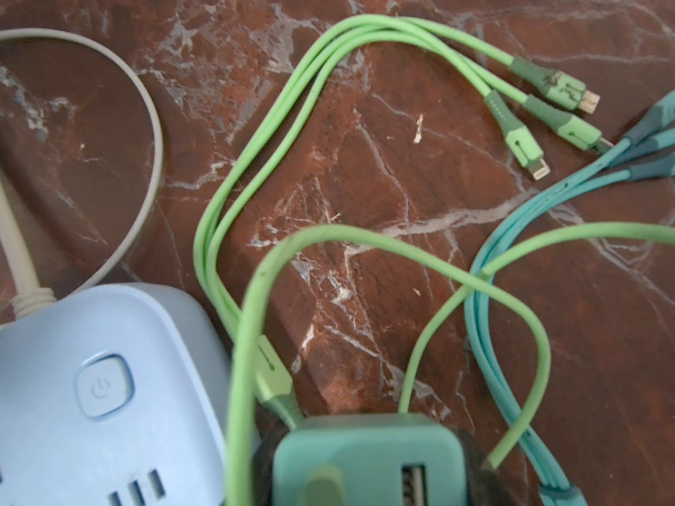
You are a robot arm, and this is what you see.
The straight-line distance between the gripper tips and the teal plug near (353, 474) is 2.3 cm.
